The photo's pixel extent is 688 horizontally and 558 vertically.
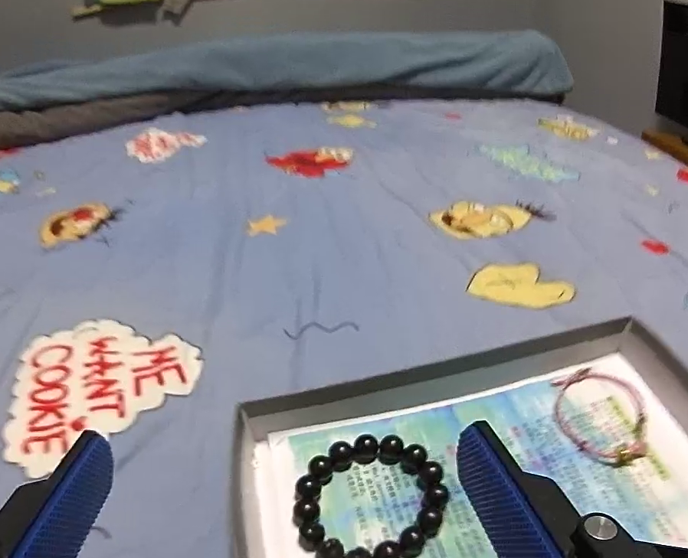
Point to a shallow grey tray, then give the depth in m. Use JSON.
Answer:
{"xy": [245, 490], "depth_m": 0.225}

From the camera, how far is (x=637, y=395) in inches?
11.39

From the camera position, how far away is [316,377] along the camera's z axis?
31.8 cm

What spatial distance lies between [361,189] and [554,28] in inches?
83.99

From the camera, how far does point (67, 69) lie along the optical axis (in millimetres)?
899

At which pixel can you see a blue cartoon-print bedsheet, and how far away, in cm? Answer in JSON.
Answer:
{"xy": [211, 260], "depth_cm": 44.9}

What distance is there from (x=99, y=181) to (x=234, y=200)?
245mm

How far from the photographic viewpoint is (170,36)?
5.983ft

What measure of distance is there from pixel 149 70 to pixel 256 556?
101.0cm

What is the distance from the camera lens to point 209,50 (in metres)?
0.957

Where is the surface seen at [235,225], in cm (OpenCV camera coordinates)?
(-11.9, -6.0, 51.3)

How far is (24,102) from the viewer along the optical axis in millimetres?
828

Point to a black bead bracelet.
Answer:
(371, 507)

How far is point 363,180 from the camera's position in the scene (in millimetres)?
623

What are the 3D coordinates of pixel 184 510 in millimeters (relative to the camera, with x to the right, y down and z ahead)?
(-86, 128, 226)

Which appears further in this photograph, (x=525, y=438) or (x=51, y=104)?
(x=51, y=104)

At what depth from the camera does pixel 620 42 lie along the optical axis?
5.199 feet

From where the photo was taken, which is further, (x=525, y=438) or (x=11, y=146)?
(x=11, y=146)

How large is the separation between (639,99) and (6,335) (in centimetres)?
211.7

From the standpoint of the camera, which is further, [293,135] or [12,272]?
[293,135]
